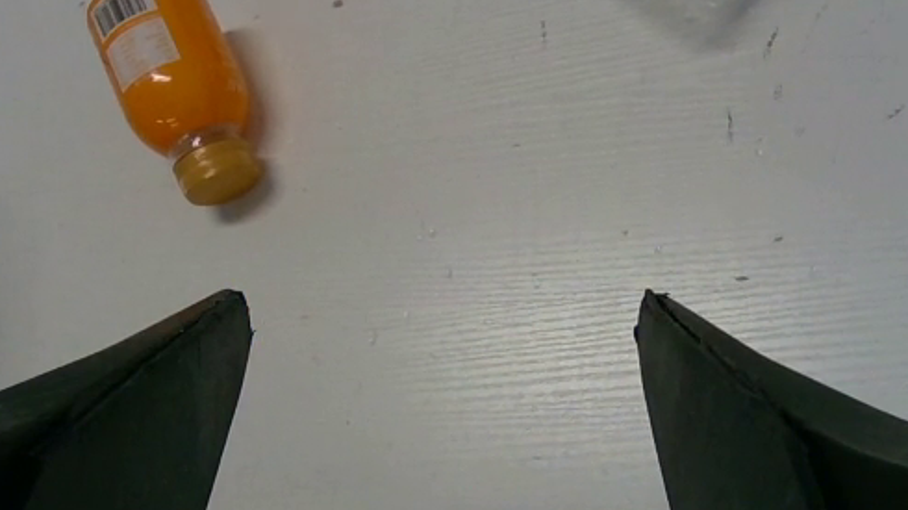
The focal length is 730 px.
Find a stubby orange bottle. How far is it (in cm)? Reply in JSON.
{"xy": [178, 80], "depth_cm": 35.8}
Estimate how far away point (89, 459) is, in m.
0.088
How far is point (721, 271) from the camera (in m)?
0.298
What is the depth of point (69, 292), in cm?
41.2
